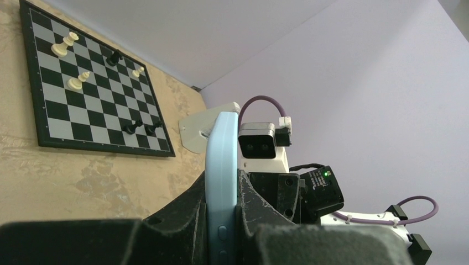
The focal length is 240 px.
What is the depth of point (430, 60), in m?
0.77
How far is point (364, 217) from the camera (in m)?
0.43
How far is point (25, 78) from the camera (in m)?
0.40
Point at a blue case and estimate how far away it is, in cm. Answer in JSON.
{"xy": [222, 144], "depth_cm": 9.6}
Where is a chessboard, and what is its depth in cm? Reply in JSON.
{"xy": [83, 116], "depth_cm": 43.9}
